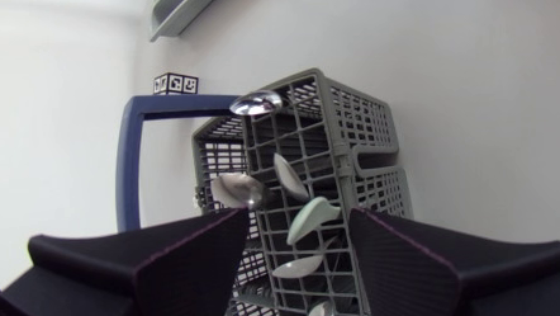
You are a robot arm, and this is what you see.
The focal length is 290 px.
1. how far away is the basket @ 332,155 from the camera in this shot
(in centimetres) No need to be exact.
16
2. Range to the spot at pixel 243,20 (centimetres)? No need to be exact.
39
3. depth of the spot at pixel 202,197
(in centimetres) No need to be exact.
25
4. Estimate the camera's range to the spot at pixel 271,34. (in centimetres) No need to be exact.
35
